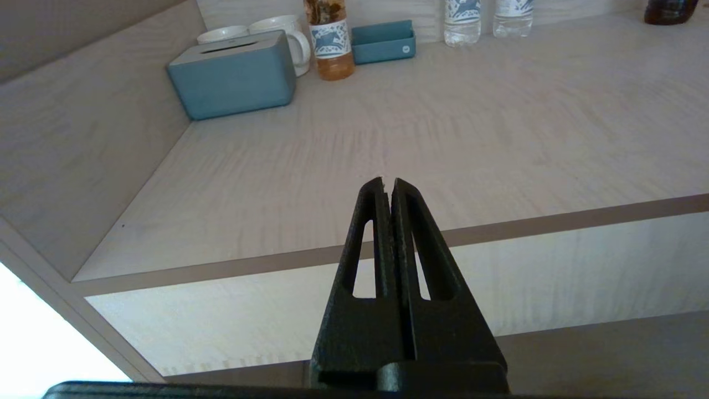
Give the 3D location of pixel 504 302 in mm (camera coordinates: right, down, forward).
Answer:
(136, 89, 327)

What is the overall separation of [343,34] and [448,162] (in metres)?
0.347

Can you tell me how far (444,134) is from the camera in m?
0.410

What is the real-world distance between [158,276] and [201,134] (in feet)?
0.879

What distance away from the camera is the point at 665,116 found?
368mm

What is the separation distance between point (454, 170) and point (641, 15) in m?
0.561

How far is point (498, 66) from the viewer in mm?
542

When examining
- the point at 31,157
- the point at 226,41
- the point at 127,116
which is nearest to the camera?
the point at 31,157

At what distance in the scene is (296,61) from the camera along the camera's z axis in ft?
2.105

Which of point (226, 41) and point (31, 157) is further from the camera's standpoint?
point (226, 41)

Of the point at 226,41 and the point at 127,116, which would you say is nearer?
the point at 127,116

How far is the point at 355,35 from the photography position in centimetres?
69.3

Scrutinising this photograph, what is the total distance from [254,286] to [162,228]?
125 millimetres

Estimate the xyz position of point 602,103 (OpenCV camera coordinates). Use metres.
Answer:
(0.283, -0.115, 0.408)

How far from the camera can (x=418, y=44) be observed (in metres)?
0.691

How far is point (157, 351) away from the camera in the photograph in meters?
0.357

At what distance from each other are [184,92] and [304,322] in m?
0.406

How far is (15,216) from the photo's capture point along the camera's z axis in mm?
282

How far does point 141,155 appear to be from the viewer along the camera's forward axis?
43.8cm

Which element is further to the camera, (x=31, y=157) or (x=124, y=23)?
(x=124, y=23)

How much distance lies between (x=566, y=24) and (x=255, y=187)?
63.4 centimetres

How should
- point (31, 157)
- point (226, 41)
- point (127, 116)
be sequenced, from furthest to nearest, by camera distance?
1. point (226, 41)
2. point (127, 116)
3. point (31, 157)

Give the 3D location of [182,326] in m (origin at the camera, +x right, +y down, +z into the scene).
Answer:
(-0.161, 0.113, 0.334)
